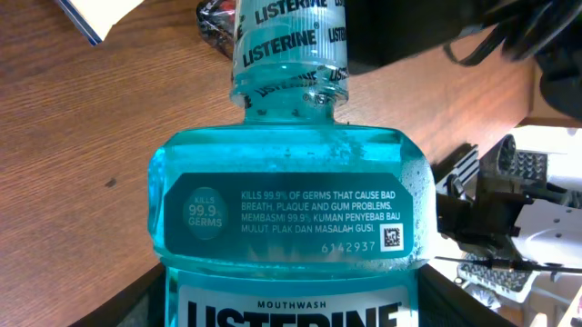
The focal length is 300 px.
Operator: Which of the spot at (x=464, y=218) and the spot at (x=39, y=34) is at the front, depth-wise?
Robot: The spot at (x=39, y=34).
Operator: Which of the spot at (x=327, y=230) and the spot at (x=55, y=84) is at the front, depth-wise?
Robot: The spot at (x=327, y=230).
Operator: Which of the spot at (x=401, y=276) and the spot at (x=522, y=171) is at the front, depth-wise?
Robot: The spot at (x=401, y=276).
